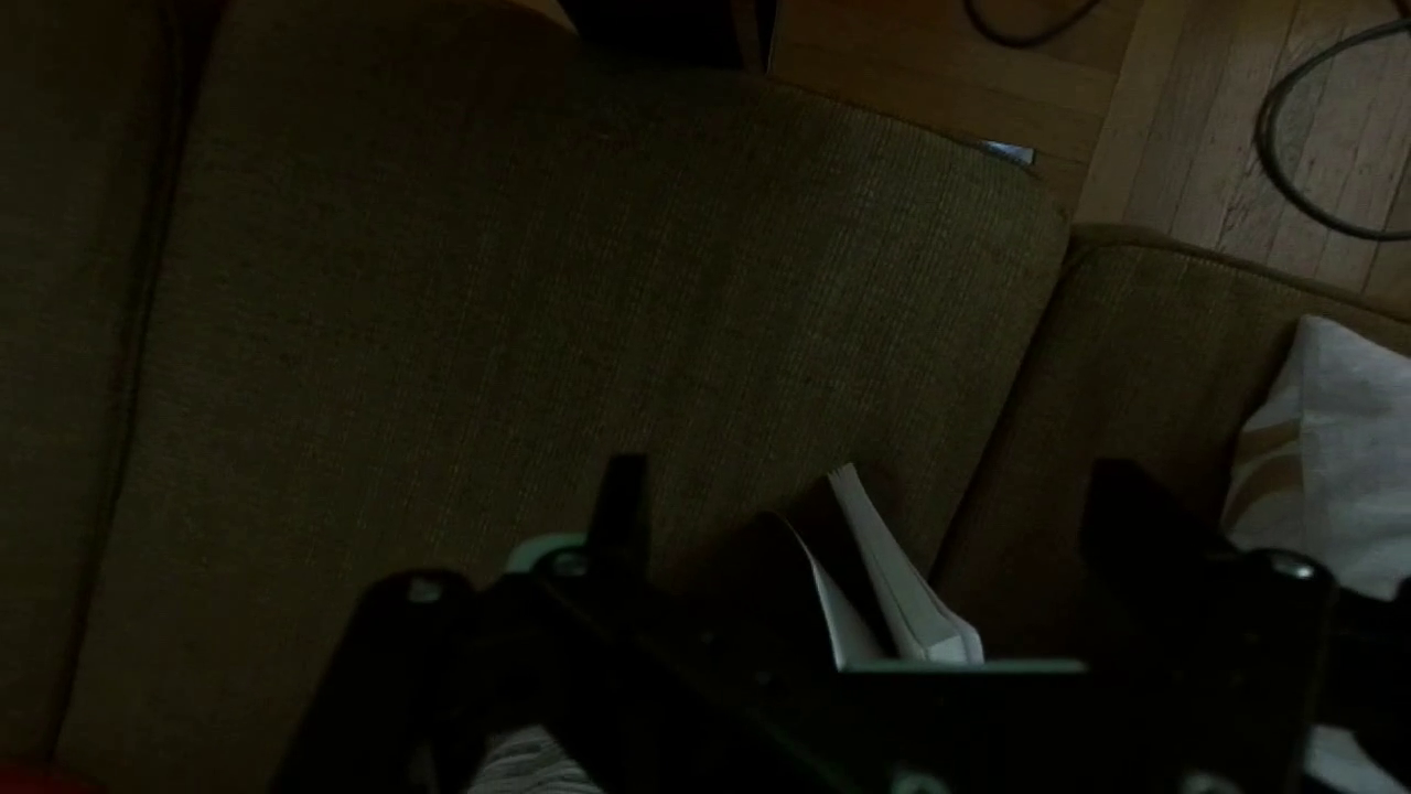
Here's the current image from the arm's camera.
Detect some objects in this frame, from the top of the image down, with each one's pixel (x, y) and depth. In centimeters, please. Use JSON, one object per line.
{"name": "black cable", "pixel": [1266, 143], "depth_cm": 82.6}
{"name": "brown couch", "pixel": [297, 314], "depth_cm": 49.6}
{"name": "white pillow", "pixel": [1322, 470], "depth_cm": 38.2}
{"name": "open book", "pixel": [917, 624], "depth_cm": 26.7}

